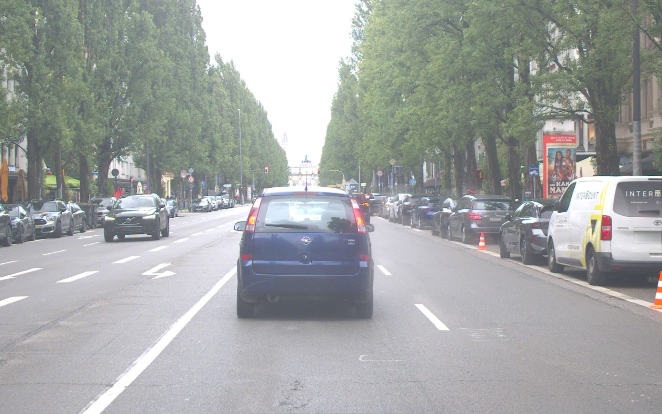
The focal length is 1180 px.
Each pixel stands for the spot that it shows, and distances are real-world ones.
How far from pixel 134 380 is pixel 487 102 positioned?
149 feet

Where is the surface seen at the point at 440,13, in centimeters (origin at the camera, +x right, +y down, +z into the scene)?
(571, -958, 6014)

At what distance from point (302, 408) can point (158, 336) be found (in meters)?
4.55

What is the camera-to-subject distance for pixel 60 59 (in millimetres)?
70957

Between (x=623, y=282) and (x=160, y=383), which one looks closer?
(x=160, y=383)

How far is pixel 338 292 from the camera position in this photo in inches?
529

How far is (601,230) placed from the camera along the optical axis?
65.6ft

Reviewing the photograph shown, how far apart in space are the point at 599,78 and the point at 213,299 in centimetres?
2367

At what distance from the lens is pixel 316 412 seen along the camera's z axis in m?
8.32

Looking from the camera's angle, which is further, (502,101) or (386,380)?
(502,101)

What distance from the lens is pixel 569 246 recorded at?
22327 mm

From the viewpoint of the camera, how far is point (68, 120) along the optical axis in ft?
227

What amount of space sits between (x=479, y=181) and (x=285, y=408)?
219 feet

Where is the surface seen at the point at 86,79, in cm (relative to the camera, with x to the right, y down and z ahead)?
(-1597, -802, 7770)

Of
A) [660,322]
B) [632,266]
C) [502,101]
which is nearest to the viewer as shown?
[660,322]

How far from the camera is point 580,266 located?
70.6 ft

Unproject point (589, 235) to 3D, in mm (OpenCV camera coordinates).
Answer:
(4599, 564, 20868)

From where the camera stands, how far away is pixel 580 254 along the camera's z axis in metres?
21.5

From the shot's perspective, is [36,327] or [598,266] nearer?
[36,327]

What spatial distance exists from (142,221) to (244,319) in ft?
91.8

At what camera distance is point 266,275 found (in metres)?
13.5

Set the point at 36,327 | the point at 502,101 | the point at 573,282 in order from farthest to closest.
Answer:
1. the point at 502,101
2. the point at 573,282
3. the point at 36,327

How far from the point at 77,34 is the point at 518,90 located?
102 ft
